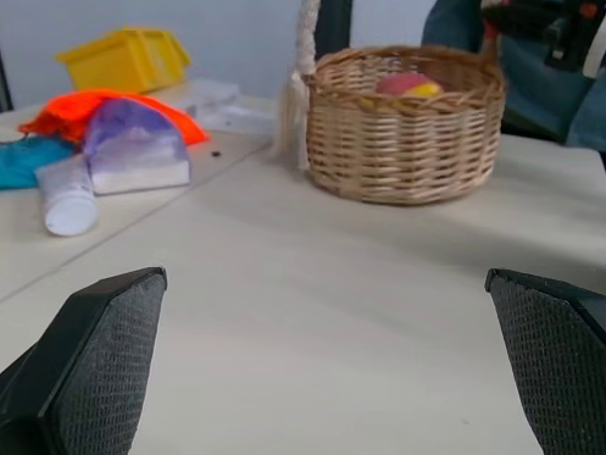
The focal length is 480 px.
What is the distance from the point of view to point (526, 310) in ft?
0.29

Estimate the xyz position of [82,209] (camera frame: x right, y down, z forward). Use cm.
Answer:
(-17.5, -1.5, 37.6)

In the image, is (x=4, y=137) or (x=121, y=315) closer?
(x=121, y=315)

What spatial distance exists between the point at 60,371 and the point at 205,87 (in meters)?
0.72

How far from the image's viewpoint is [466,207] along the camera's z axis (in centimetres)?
44.8

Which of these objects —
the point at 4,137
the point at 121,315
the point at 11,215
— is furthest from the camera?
the point at 4,137

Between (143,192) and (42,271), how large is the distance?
0.15m

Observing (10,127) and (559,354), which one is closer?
(559,354)

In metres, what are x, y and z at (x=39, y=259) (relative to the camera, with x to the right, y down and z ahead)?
(-0.190, 0.023, 0.339)

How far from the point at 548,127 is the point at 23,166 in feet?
2.14

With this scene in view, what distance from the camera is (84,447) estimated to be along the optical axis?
0.06m

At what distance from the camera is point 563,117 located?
66.7 centimetres

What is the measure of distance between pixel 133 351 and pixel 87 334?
0.052 ft

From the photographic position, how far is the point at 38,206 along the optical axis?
41.4cm

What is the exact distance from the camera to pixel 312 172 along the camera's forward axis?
1.577 feet

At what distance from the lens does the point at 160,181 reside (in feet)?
1.49

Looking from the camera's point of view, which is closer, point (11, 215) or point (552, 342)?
point (552, 342)

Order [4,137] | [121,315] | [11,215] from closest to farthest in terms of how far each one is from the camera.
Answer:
[121,315]
[11,215]
[4,137]

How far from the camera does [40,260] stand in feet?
1.11

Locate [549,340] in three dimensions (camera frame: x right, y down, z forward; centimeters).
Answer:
(4.1, 1.9, 8.1)

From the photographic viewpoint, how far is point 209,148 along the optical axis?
574mm

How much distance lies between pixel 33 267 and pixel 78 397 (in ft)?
1.02

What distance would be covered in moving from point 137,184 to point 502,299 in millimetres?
404
